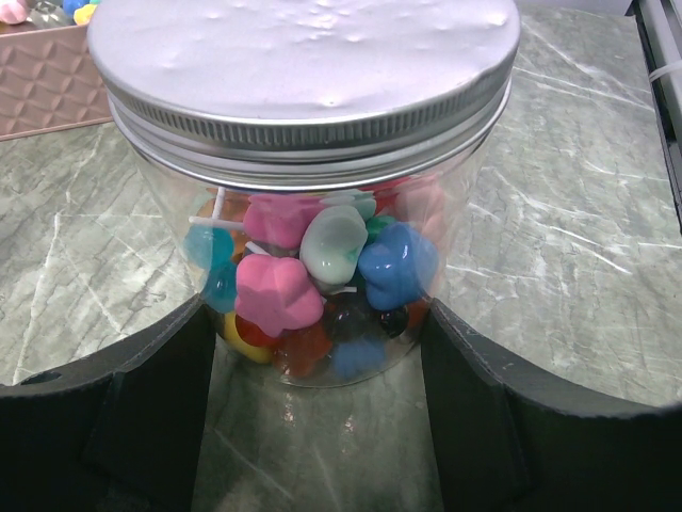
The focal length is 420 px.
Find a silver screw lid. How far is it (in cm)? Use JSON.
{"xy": [294, 85], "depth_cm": 6.1}
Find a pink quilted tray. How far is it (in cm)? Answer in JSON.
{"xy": [53, 91], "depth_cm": 21.1}
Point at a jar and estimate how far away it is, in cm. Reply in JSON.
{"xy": [306, 136], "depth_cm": 5.9}
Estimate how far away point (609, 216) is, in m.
0.19
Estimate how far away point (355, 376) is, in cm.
13.3
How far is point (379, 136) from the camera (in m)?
0.06
